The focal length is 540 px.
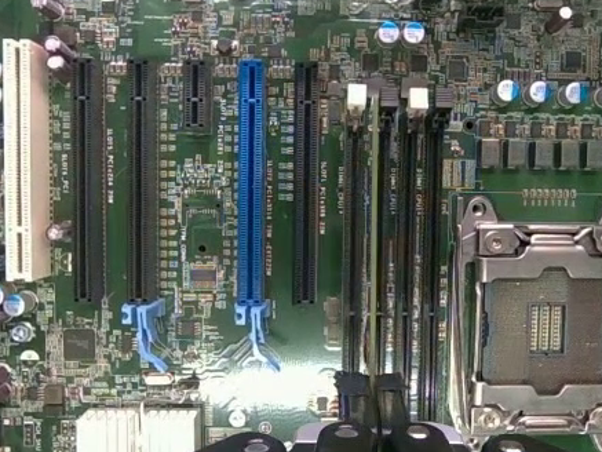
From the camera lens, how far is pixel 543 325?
208mm

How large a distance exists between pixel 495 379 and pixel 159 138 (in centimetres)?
16.1

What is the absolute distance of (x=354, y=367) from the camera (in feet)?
0.700

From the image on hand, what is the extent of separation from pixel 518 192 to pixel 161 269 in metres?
0.143

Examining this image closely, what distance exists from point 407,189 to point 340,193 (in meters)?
0.026

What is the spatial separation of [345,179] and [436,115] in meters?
0.042

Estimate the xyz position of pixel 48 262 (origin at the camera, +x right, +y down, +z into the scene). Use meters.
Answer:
(-0.095, 0.014, 0.213)

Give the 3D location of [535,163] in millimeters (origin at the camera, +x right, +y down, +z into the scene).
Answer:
(90, -24, 201)

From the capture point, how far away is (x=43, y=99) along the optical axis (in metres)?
0.208

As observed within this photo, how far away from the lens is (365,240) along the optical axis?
0.690 feet

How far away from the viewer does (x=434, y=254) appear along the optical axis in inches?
8.21

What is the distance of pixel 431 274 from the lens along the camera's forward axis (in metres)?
0.209

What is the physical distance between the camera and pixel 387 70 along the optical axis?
0.680ft

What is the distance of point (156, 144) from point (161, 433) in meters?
0.110

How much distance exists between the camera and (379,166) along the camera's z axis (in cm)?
20.7

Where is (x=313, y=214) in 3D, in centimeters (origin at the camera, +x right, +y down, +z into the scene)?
(0.5, -0.5, 20.9)

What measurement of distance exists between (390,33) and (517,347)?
0.131 metres

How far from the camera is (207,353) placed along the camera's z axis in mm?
217
